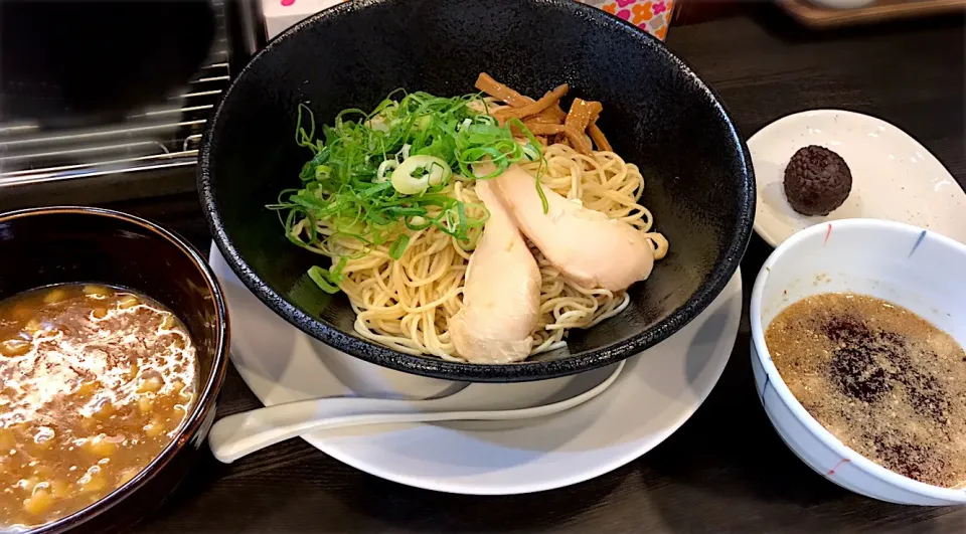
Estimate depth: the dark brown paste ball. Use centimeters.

approx. 52.3 cm

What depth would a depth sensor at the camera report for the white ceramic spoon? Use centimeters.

approx. 40.8 cm

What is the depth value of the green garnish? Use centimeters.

approx. 44.5 cm

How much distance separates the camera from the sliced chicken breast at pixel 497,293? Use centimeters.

approx. 42.4 cm

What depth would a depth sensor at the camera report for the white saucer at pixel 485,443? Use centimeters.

approx. 41.0 cm

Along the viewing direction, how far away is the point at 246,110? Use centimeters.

approx. 44.4 cm

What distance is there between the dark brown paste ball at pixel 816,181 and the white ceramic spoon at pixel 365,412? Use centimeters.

approx. 26.5 cm

